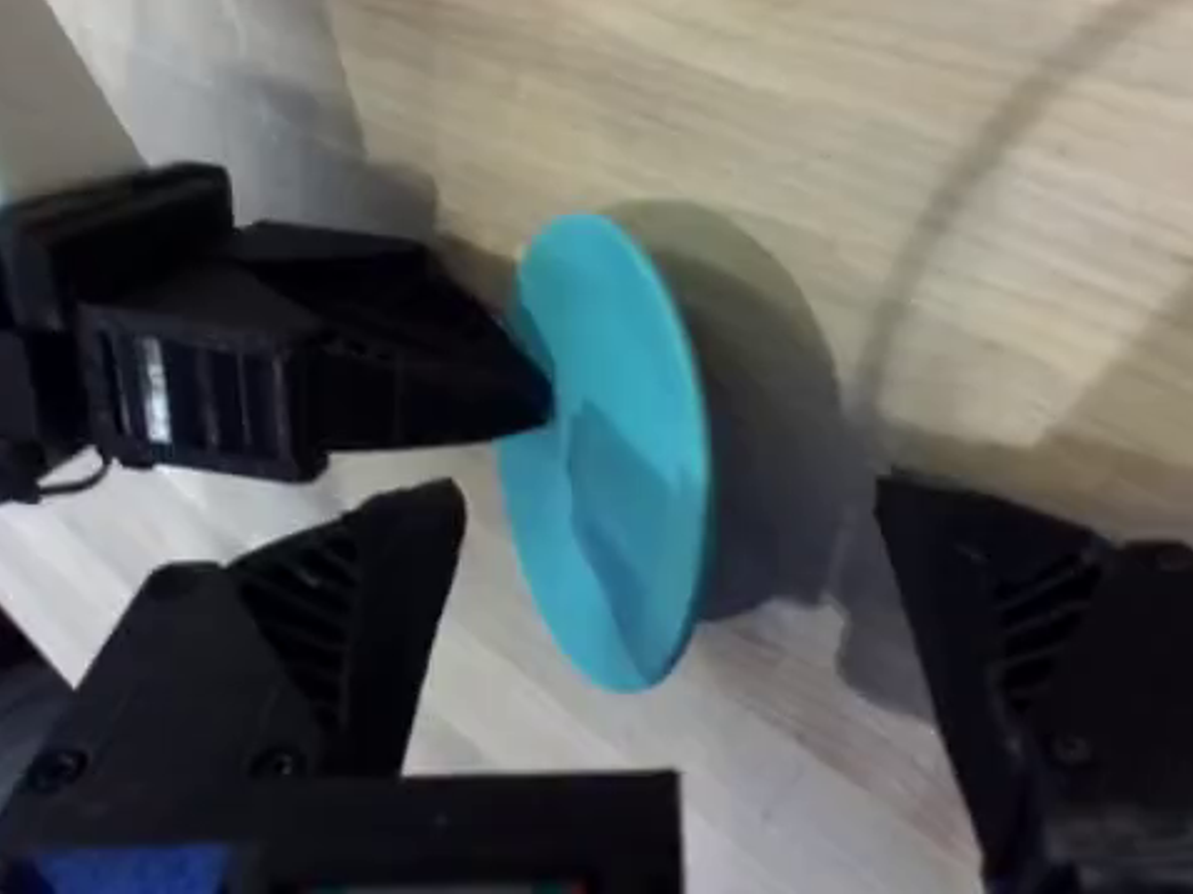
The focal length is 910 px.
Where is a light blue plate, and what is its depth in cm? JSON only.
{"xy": [610, 470], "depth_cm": 21.9}
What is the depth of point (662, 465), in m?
0.20
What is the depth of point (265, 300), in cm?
21.3
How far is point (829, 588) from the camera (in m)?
0.22
